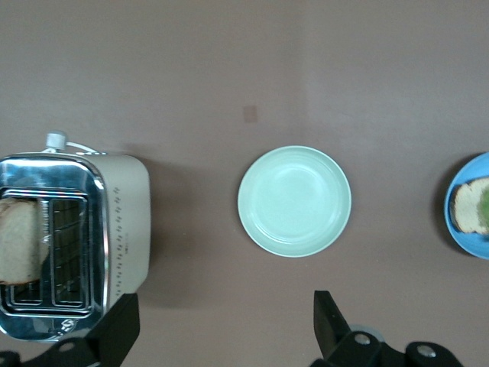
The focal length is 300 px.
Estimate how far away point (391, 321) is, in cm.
57.0
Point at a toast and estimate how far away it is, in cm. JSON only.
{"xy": [19, 243], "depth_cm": 35.4}
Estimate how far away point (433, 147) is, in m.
0.533
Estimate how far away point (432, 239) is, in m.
0.552
